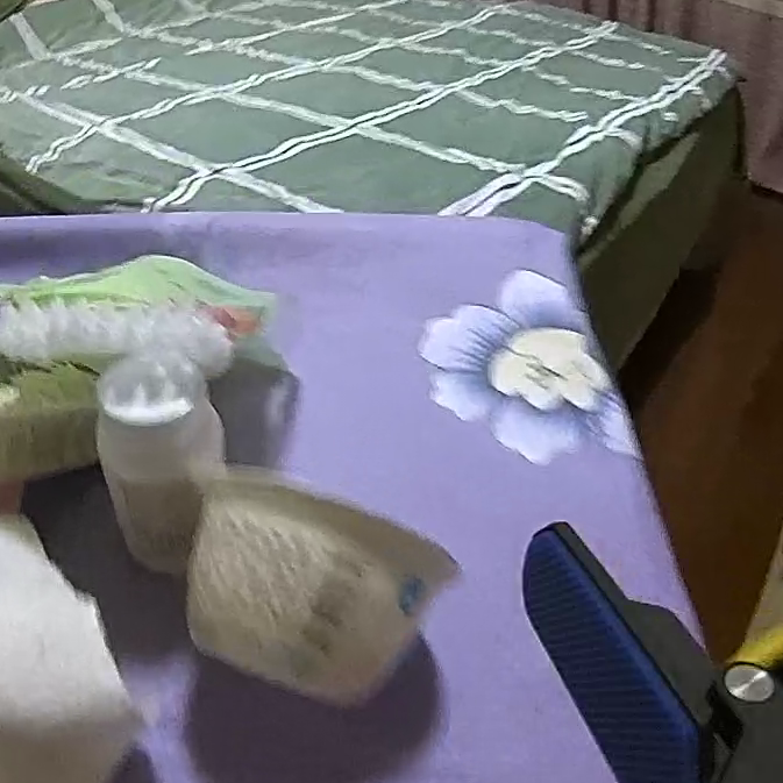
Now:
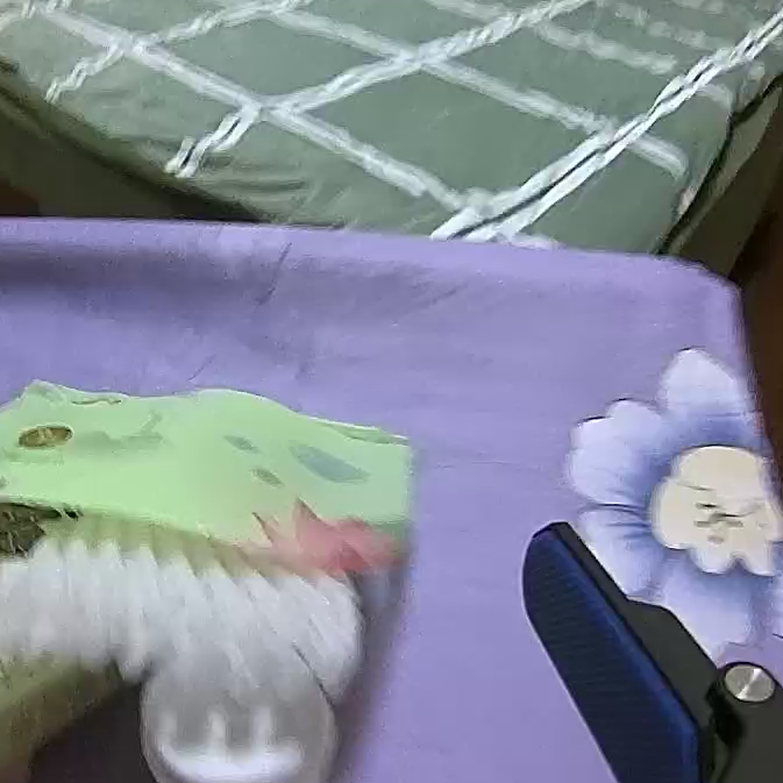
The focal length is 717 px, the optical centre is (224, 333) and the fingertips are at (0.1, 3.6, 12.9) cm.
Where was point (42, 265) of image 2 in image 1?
[33, 244]
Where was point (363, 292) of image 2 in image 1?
[267, 248]
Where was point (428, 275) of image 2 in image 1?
[314, 233]
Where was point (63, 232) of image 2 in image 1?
[48, 221]
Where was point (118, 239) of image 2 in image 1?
[88, 223]
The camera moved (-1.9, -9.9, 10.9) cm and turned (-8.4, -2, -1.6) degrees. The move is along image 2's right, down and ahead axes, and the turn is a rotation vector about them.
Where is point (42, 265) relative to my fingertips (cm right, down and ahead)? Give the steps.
In image 1: (33, 244)
Lens distortion: small
Without the rotation = (33, 244) rotated by (8.4, 2, 1.6) degrees = (58, 131)
Disparity in y = 131 − 265 = -134 px
Pixels from centre = 131 − 333 = -202 px
Depth = (focal length × move down − pixels from centre × move ahead) ÷ disparity = (717 × (-9.9) − (-202) × 10.9) ÷ (-134) = (-7098.3 − (-2201.8)) ÷ (-134) = -4896.5 ÷ (-134) = 36.5 cm
Right of the camera ≈ -9.5 cm
Down from the camera ≈ -3.5 cm
Offset = (right, down, depth) − fingertips = (-9.5, -3.5, 36.5) − (0.1, 3.6, 12.9) = (-9.6, -7.1, 23.6) cm
Between the fingers? no
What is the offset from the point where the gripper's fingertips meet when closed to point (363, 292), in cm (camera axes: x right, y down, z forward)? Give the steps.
In image 1: (267, 248)
Lens distortion: small
Without the rotation = (267, 248) rotated by (8.4, 2, 1.6) degrees = (298, 140)
Disparity in y = 140 − 292 = -152 px
Pixels from centre = 140 − 333 = -193 px
Depth = (focal length × move down − pixels from centre × move ahead) ÷ disparity = (717 × (-9.9) − (-193) × 10.9) ÷ (-152) = (-7098.3 − (-2103.7)) ÷ (-152) = -4994.6 ÷ (-152) = 32.9 cm
Right of the camera = (x − centre x) × depth ÷ focal length = (363 − 224) × 32.9 ÷ 717 = 6.4 cm
Down from the camera = (y − centre y) × depth ÷ focal length = (292 − 333) × 32.9 ÷ 717 = -1.9 cm
Offset = (right, down, depth) − fingertips = (6.4, -1.9, 32.9) − (0.1, 3.6, 12.9) = (6.3, -5.5, 20.0) cm
Between the fingers? no
